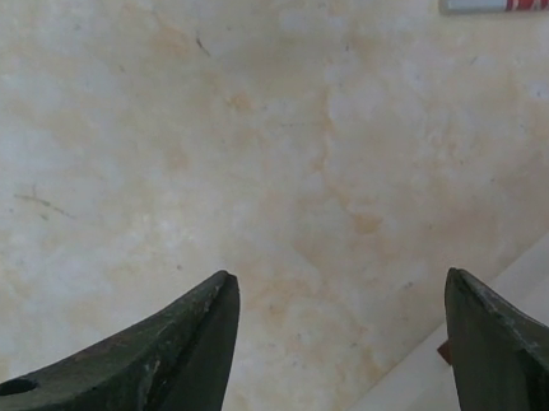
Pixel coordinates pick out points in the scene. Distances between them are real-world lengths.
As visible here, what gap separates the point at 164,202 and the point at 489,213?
0.713ft

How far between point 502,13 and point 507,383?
30.8cm

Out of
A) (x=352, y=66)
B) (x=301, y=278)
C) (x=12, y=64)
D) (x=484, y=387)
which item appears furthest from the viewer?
(x=301, y=278)

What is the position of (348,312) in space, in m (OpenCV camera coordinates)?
(0.052, 0.073, 0.374)

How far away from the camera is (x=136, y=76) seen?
0.309 m

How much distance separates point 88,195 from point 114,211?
1.6 cm

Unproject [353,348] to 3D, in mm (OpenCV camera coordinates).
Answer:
(56, 100, 382)

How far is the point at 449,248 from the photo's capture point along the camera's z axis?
37.4cm

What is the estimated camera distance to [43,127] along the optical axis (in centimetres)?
30.9

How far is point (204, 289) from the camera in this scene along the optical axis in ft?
0.418

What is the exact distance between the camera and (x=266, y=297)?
0.360 metres

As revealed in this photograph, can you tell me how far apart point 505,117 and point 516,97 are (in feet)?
0.051

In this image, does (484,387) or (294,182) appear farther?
(294,182)

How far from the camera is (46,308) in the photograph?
33.8 centimetres

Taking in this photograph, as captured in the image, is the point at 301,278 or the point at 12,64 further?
the point at 301,278

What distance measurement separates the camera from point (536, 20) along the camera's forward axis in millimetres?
337

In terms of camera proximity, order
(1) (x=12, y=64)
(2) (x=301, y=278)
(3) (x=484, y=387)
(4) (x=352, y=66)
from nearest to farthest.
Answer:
(3) (x=484, y=387), (1) (x=12, y=64), (4) (x=352, y=66), (2) (x=301, y=278)

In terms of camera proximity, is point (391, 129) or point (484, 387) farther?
point (391, 129)

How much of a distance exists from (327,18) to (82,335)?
236 mm

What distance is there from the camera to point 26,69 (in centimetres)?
30.0

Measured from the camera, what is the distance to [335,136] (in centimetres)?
33.7

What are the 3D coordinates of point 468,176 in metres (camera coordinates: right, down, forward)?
(0.132, -0.020, 0.361)

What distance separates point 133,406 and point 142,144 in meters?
0.254
